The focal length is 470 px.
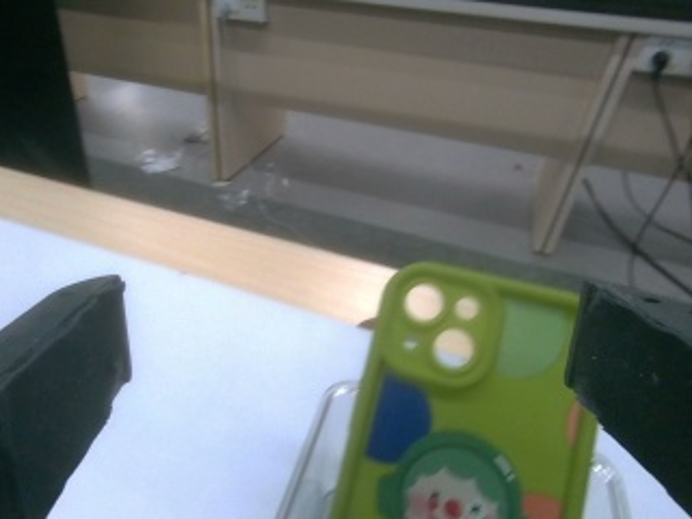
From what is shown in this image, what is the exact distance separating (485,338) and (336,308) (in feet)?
0.590

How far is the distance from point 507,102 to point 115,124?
1.776m

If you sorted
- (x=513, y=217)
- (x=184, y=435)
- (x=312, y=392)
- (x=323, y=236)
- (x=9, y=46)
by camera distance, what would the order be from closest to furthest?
(x=184, y=435) < (x=312, y=392) < (x=9, y=46) < (x=323, y=236) < (x=513, y=217)

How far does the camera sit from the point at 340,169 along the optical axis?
1977 millimetres

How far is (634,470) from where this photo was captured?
0.835ft

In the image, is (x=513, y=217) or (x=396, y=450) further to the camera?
(x=513, y=217)

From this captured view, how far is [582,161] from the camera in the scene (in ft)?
4.617

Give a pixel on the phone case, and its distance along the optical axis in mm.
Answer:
(466, 416), 168 mm

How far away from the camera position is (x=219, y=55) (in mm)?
1542

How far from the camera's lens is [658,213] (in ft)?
5.167

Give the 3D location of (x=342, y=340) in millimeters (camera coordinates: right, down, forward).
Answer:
(-3, 51, 300)

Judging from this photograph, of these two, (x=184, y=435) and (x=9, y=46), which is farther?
(x=9, y=46)

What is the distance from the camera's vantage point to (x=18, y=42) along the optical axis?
1114 mm

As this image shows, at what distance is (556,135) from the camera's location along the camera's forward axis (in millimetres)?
1417

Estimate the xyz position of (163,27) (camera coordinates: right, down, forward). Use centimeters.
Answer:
(-61.6, -78.5, 152.7)

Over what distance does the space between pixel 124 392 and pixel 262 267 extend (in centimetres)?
15.6

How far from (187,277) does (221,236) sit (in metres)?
0.085

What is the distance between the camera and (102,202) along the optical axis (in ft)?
1.440
